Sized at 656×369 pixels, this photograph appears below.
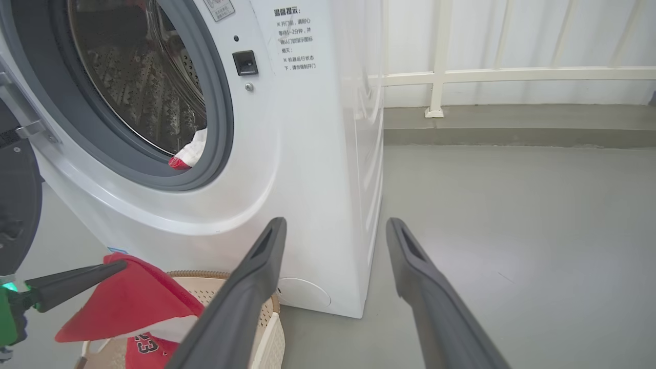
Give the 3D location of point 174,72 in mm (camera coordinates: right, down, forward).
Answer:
(-387, -279, 633)

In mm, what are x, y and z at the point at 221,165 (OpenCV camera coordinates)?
(-136, -20, 325)

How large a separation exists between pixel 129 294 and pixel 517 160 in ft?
3.201

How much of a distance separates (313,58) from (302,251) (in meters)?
0.251

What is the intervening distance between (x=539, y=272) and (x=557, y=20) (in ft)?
2.663

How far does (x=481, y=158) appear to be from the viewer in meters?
0.811

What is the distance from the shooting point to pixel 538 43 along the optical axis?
31.36 inches

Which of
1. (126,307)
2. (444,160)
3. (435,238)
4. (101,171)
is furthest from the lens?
(444,160)

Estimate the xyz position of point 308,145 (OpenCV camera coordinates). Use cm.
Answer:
(-1.7, -3.6, 24.8)

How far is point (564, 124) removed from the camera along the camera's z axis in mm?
799

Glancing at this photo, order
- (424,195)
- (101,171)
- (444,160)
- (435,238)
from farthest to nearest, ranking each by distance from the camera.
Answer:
(444,160)
(424,195)
(435,238)
(101,171)

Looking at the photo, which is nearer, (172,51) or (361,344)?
(361,344)

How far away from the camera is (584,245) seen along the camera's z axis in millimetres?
508

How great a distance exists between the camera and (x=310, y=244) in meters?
0.338

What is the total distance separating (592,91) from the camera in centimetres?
87.5

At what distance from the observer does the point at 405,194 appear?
72.2 centimetres

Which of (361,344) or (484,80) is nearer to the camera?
(361,344)

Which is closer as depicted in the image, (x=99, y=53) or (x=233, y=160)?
(x=233, y=160)

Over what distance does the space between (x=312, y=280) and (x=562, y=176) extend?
78.6 cm

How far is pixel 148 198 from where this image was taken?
1.347ft

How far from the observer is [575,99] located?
0.899m

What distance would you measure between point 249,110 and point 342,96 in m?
0.105

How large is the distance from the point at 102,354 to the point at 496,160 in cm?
103.6
